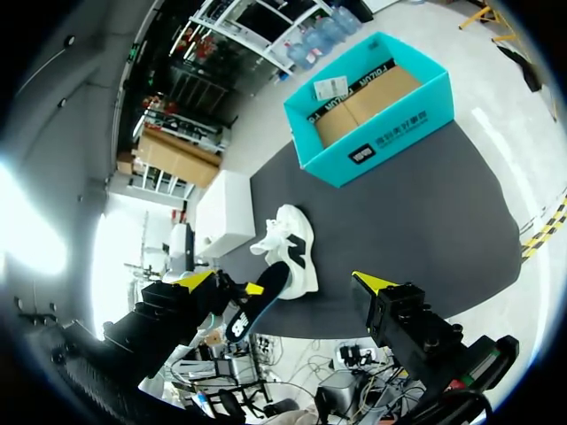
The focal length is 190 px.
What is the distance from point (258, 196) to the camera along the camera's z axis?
807 millimetres

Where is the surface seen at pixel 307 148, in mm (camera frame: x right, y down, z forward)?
(61, -162, 480)

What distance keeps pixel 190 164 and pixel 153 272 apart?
236.6cm

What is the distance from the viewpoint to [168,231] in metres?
4.248

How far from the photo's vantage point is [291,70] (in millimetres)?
2354

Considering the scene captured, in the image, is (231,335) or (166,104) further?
(166,104)

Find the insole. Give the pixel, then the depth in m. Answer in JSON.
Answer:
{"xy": [257, 300], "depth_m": 0.404}

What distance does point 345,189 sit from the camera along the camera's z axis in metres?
0.498

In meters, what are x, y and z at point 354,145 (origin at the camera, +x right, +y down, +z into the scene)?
(0.148, -0.134, 0.362)

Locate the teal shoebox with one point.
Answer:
[372,115]

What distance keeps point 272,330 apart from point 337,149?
63.3 cm

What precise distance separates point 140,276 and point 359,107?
2.011m

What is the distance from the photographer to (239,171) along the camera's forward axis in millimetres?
2732

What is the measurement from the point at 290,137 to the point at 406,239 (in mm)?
1877

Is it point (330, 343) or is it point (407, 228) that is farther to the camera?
point (330, 343)

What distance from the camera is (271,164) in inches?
30.93

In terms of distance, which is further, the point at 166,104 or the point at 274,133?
the point at 166,104

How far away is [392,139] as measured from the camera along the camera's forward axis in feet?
1.141

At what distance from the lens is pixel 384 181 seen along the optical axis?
0.416 meters

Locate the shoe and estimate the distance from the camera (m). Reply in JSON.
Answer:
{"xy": [296, 243], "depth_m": 0.519}
